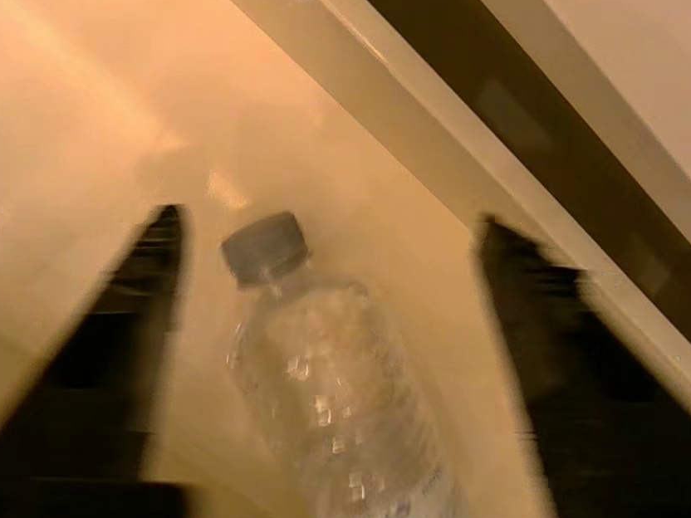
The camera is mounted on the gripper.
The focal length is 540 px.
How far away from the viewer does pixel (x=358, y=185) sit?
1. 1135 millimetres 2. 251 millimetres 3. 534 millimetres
2
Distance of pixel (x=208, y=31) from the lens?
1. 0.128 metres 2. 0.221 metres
2
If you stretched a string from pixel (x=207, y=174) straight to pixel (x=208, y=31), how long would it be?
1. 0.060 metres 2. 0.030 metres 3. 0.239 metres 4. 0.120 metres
1
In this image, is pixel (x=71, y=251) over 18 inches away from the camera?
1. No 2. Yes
1
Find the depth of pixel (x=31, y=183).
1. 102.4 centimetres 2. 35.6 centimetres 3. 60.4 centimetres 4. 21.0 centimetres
4
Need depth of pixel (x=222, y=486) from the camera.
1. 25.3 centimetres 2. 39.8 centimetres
1
